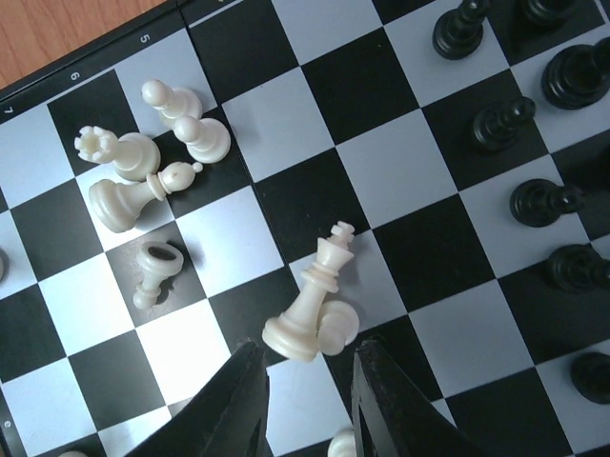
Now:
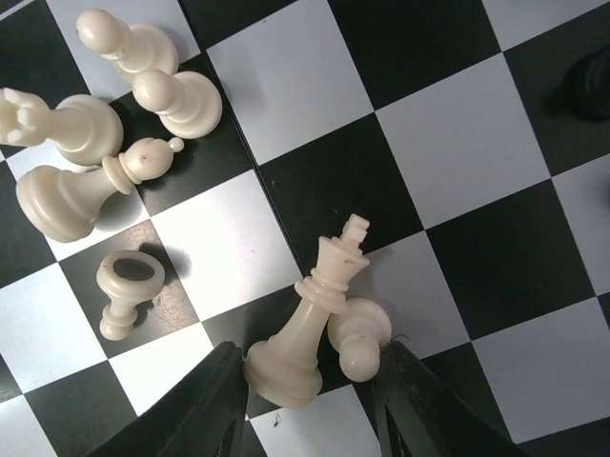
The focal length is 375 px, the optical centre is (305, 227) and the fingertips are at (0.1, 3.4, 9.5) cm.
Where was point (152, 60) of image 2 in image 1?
[185, 110]
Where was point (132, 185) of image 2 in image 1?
[165, 194]
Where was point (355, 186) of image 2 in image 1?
[322, 197]
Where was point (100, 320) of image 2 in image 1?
[134, 293]
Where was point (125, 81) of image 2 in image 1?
[165, 124]
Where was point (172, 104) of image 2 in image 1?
[197, 138]
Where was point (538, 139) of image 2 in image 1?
[447, 166]
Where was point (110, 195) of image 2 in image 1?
[149, 201]
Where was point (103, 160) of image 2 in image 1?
[147, 176]
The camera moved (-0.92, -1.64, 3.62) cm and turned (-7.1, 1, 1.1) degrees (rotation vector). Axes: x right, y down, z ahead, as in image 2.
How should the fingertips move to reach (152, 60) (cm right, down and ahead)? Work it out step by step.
Match in image 1: (185, 110)
Lens distortion: small
With the camera's turn undone = (185, 110) rotated by (7.1, -1, -1.1) degrees = (169, 58)
Parallax in x = 169 - 152 = 17 px
Pixels from centre = 169 - 305 = -136 px
Depth = (focal length × move right - pixels from centre × move ahead) / parallax = (375 × (-0.92) - (-136) × 3.62) / 17 = (-345 - (-492.32)) / 17 = 147.32 / 17 = 8.7 cm
Right of the camera = (x - centre x) × depth / focal length = (152 - 305) × 8.7 / 375 = -3.5 cm
Down from the camera = (y - centre y) × depth / focal length = (60 - 227) × 8.7 / 375 = -3.9 cm
Offset = (right, down, depth) - fingertips = (-3.5, -3.9, 8.7) - (0.1, 3.4, 9.5) = (-3.6, -7.3, -0.8) cm
Between the fingers? no
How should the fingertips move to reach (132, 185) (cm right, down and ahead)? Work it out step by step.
Match in image 1: (165, 194)
Lens distortion: small
With the camera's turn undone = (165, 194) rotated by (7.1, -1, -1.1) degrees = (154, 149)
Parallax in y = 149 - 185 = -36 px
Pixels from centre = 149 - 227 = -78 px
Depth = (focal length × move down - pixels from centre × move ahead) / parallax = (375 × (-1.64) - (-78) × 3.62) / (-36) = (-615 - (-282.36)) / (-36) = -332.64 / (-36) = 9.2 cm
Right of the camera = (x - centre x) × depth / focal length = (132 - 305) × 9.2 / 375 = -4.2 cm
Down from the camera = (y - centre y) × depth / focal length = (185 - 227) × 9.2 / 375 = -1.0 cm
Offset = (right, down, depth) - fingertips = (-4.2, -1.0, 9.2) - (0.1, 3.4, 9.5) = (-4.3, -4.4, -0.3) cm
Between the fingers? no
